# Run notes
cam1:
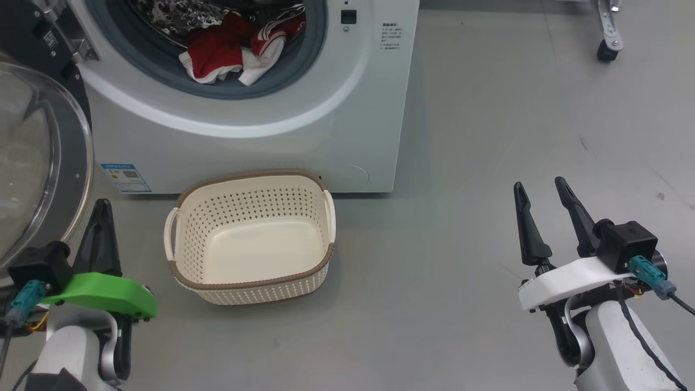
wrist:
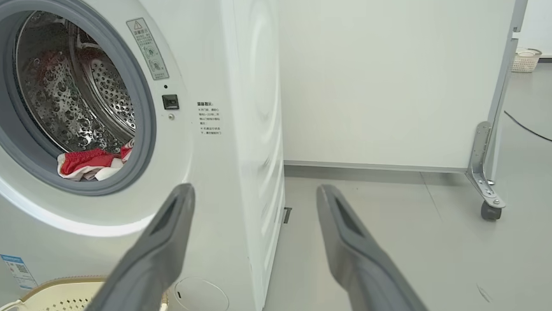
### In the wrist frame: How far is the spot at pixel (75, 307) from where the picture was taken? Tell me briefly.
Estimated at 57.5 centimeters.

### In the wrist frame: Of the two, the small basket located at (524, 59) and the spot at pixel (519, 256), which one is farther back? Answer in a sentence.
The small basket located at (524, 59) is deeper.

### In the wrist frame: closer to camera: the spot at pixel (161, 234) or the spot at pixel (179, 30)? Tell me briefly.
Should be the spot at pixel (161, 234).

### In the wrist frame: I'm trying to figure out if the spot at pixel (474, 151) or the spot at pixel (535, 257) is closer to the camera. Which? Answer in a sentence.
That's the spot at pixel (535, 257).

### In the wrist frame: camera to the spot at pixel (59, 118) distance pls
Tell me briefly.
64.0 centimeters.

